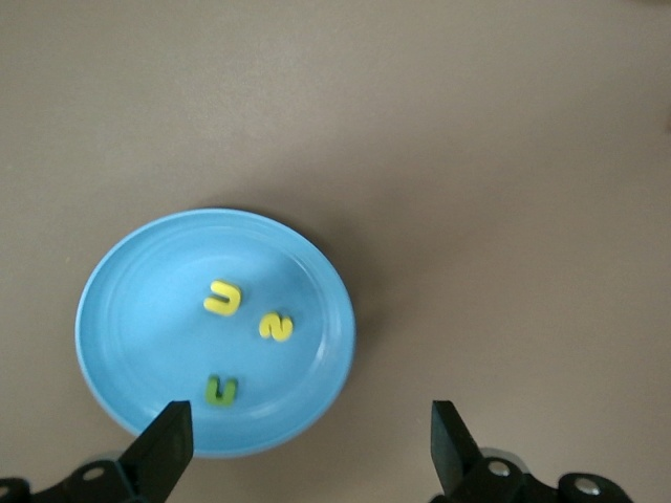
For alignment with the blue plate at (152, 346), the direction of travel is left.
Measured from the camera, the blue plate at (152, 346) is 307 mm away.
